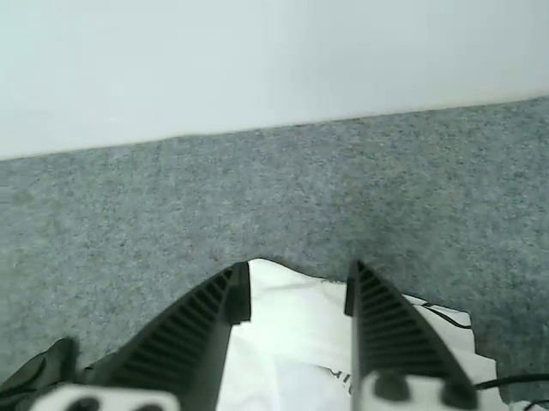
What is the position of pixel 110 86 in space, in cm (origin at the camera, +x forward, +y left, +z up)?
(39.8, 15.9, 11.7)

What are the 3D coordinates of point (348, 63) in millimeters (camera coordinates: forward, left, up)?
(380, -79, 134)

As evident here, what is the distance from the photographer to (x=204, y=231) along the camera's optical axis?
1.229 feet

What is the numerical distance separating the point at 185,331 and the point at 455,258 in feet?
0.999

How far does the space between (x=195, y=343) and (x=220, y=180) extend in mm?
305

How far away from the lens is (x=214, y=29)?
0.356 m

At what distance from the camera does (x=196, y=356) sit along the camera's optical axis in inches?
3.62

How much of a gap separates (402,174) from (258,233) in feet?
0.491

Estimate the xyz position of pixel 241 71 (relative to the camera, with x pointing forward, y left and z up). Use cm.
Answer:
(38.4, 2.5, 12.8)

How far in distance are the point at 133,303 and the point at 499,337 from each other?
1.028 ft

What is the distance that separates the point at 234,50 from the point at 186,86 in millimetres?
63

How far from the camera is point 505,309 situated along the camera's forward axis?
0.325m

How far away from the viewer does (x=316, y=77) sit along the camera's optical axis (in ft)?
1.272

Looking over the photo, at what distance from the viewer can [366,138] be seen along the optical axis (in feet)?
1.300

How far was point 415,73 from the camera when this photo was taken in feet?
1.277

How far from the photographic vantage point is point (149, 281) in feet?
1.182

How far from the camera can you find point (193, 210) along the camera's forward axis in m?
0.386
